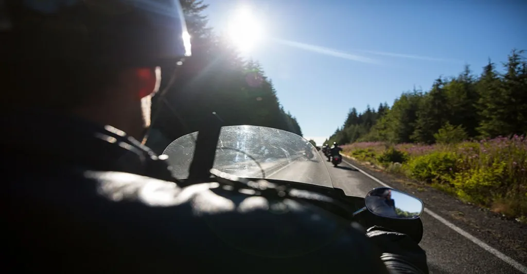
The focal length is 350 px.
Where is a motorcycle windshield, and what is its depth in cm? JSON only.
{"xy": [255, 156], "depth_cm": 92.2}
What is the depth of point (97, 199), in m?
0.398
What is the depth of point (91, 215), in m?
0.388
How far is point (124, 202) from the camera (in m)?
0.405
